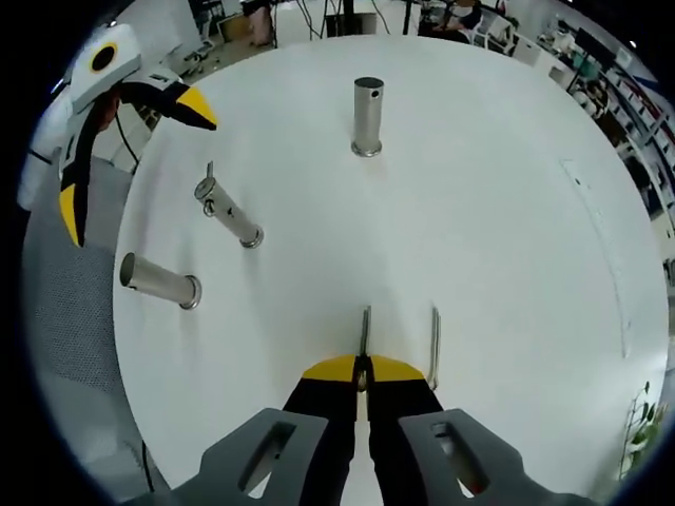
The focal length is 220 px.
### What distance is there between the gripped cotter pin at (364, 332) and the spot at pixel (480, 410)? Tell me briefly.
Straight line: 0.100 metres.

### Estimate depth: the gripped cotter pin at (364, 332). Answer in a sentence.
The gripped cotter pin at (364, 332) sits about 0.126 metres away.

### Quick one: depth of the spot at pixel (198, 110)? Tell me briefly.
0.116 metres from the camera.

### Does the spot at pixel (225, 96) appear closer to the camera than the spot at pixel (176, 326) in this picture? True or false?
False

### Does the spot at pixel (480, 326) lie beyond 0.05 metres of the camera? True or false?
True

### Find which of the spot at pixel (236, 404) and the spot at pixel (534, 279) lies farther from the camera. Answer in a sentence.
The spot at pixel (534, 279) is deeper.

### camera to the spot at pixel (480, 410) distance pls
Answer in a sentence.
I'd estimate 0.105 metres.

